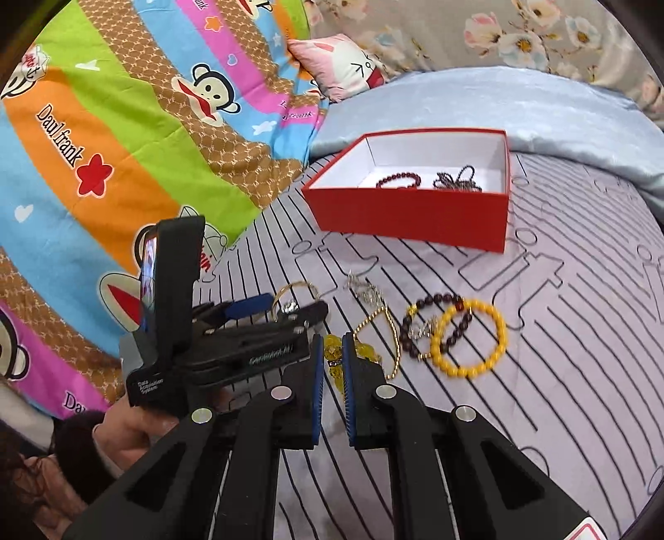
Operator: Depth of point (360, 114) from the viewer? (in inches) Reply in plain English.
Robot: The depth is 22.6 inches.
Operator: Depth of point (423, 417) from the viewer? (in inches) Reply in plain English.
Robot: The depth is 2.4 inches.
Operator: Depth of point (273, 150) from the viewer? (in inches) Reply in plain English.
Robot: The depth is 21.4 inches.
Operator: Depth of point (191, 329) from the viewer? (in inches) Reply in plain English.
Robot: The depth is 5.3 inches.
Operator: Depth of point (211, 304) from the viewer? (in inches) Reply in plain English.
Robot: The depth is 9.2 inches.
Operator: Depth of point (211, 271) from the viewer? (in inches) Reply in plain English.
Robot: The depth is 14.6 inches.
Operator: How far off is point (397, 249) from whoever took this picture? (in inches) Reply in plain English.
Robot: Around 10.4 inches.
